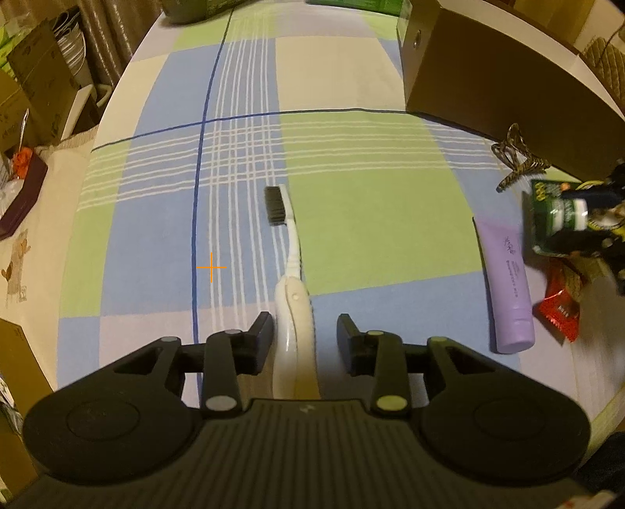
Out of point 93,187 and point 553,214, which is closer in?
Point 553,214.
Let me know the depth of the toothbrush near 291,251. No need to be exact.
19 centimetres.
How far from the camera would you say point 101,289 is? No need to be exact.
17 centimetres.
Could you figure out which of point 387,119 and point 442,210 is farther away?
Point 387,119.
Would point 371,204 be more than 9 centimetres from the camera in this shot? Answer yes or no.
Yes.
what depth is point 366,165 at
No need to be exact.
23 centimetres.
